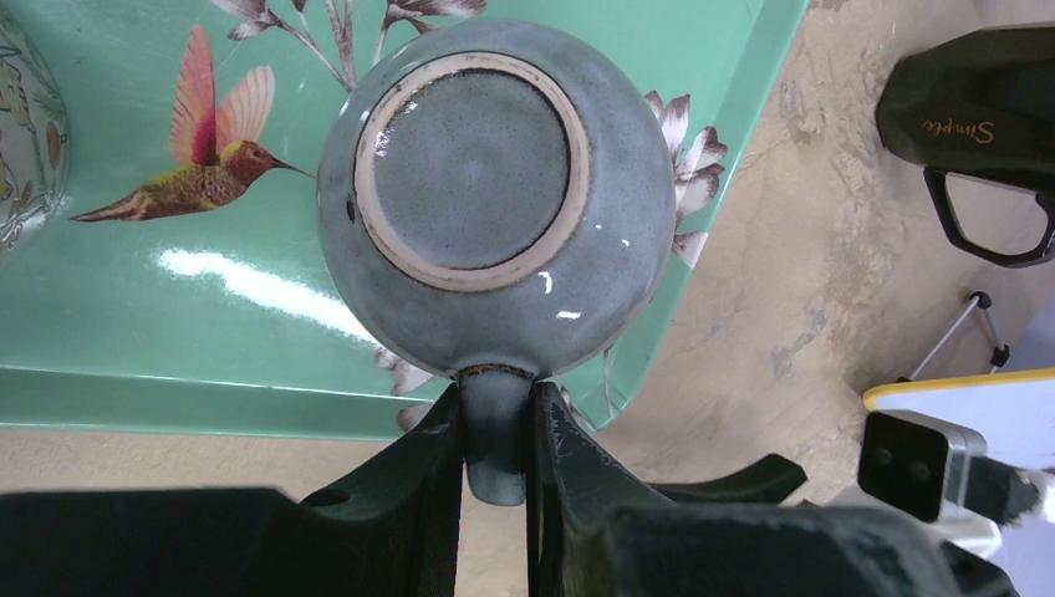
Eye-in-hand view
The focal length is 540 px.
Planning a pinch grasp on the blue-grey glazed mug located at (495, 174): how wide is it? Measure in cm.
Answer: 7.7 cm.
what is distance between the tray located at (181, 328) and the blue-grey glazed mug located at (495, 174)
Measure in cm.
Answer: 14.2 cm.
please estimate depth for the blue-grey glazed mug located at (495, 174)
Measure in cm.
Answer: 11.0 cm.
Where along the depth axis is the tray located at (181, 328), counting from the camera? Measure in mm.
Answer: 184 mm.
